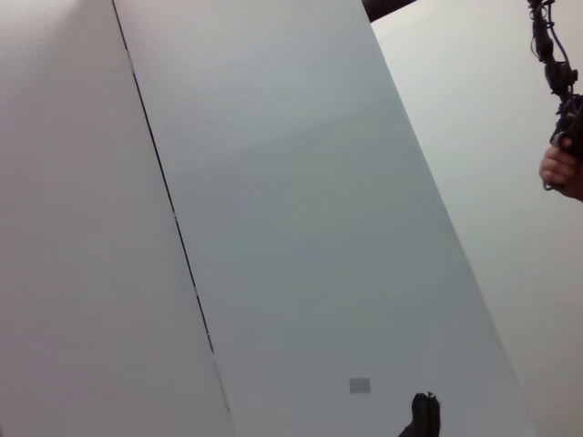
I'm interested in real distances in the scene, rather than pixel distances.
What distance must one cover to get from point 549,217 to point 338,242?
1.203 metres

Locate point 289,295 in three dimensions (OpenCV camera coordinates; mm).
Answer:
(5, 112, 835)

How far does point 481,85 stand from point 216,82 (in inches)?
50.87

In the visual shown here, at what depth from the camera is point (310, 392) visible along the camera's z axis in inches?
31.50

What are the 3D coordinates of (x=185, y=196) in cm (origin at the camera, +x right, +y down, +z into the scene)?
(-16.5, -4.1, 91.5)

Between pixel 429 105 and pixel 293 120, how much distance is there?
121.1cm

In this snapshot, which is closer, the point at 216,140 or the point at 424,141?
the point at 216,140

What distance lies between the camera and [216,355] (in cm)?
84.8

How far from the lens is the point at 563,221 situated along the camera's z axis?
175.1cm

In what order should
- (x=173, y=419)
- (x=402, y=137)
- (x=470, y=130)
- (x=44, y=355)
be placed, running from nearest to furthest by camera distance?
(x=44, y=355), (x=173, y=419), (x=402, y=137), (x=470, y=130)

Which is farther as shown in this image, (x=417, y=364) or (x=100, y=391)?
(x=417, y=364)

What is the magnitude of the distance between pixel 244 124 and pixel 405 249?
0.331 meters

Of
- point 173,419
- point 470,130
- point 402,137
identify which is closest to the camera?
point 173,419

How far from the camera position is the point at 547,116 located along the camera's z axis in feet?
6.087

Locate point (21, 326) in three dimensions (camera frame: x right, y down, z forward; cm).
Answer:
(-24.7, 9.8, 52.4)

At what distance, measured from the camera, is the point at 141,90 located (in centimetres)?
97.7

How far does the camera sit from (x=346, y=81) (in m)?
0.875

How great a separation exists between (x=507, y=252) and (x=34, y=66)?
4.962 ft

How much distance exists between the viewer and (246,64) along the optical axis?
0.928 m

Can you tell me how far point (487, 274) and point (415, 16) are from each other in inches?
38.65

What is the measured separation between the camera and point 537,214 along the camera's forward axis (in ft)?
5.842

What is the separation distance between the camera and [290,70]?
0.903 meters

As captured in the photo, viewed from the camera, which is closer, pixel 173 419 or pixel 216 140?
pixel 173 419
